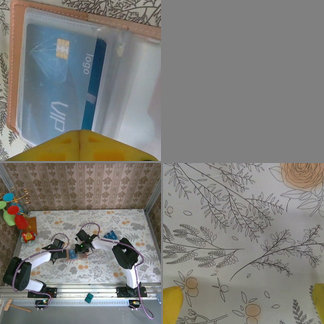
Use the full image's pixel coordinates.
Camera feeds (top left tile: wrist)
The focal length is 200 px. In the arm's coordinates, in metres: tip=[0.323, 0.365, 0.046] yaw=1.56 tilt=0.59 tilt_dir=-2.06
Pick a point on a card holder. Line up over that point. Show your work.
Card holder: pixel (14, 65)
Where the gripper would land: (98, 122)
Gap right in the picture ≈ -0.072 m
Gap up in the picture ≈ 0.026 m
Picture right, in the arm's axes = (cos(yaw), sin(yaw)) = (cos(1.56), sin(1.56)) = (0.011, 1.000)
Picture up, in the arm's axes = (-sin(yaw), cos(yaw)) = (-1.000, 0.011)
Move = gap right × picture right + gap up × picture up = -0.072 × (0.011, 1.000) + 0.026 × (-1.000, 0.011) = (-0.027, -0.072) m
New position = tip + move = (0.323, 0.365) + (-0.027, -0.072) = (0.296, 0.293) m
Distance to move = √((-0.027)² + (-0.072)²) = 0.077 m
Lined up already (within 0.02 m)? 0.077 ≥ 0.02, so no
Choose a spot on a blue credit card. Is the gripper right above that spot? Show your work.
Blue credit card: pixel (61, 80)
Where the gripper would land: (98, 122)
Gap right in the picture ≈ -0.023 m
Gap up in the picture ≈ 0.022 m
Picture right, in the arm's axes = (cos(yaw), sin(yaw)) = (cos(1.56), sin(1.56)) = (0.011, 1.000)
Picture up, in the arm's axes = (-sin(yaw), cos(yaw)) = (-1.000, 0.011)
Move = gap right × picture right + gap up × picture up = -0.023 × (0.011, 1.000) + 0.022 × (-1.000, 0.011) = (-0.022, -0.023) m
New position = tip + move = (0.323, 0.365) + (-0.022, -0.023) = (0.301, 0.342) m
Distance to move = √((-0.022)² + (-0.023)²) = 0.032 m
Lined up (within 0.02 m)? 0.032 ≥ 0.02, so no
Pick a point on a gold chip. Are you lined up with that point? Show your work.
Gold chip: pixel (62, 48)
Where the gripper would land: (98, 122)
Gap right in the picture ≈ -0.021 m
Gap up in the picture ≈ 0.042 m
Picture right, in the arm's axes = (cos(yaw), sin(yaw)) = (cos(1.56), sin(1.56)) = (0.011, 1.000)
Picture up, in the arm's axes = (-sin(yaw), cos(yaw)) = (-1.000, 0.011)
Move = gap right × picture right + gap up × picture up = -0.021 × (0.011, 1.000) + 0.042 × (-1.000, 0.011) = (-0.042, -0.021) m
New position = tip + move = (0.323, 0.365) + (-0.042, -0.021) = (0.281, 0.344) m
Distance to move = √((-0.042)² + (-0.021)²) = 0.047 m
Lined up (within 0.02 m)? 0.047 ≥ 0.02, so no
